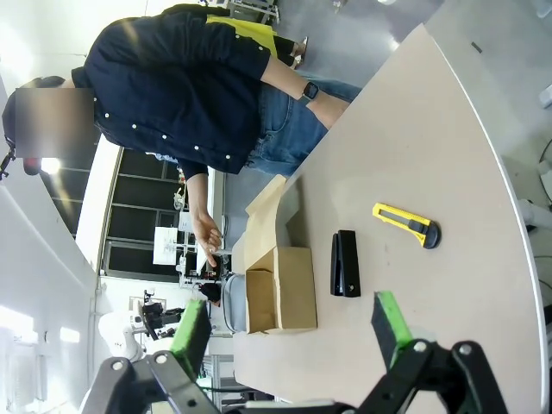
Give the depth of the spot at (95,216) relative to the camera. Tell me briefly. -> The camera sees the spot at (95,216) at a depth of 5730 millimetres.
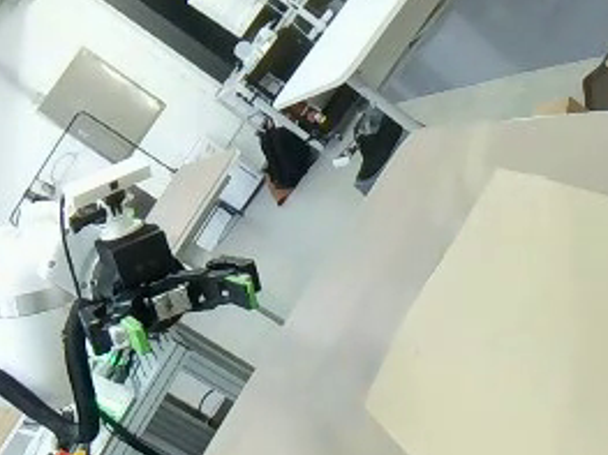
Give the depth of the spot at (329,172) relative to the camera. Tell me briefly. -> The camera sees the spot at (329,172) at a depth of 4521 millimetres.
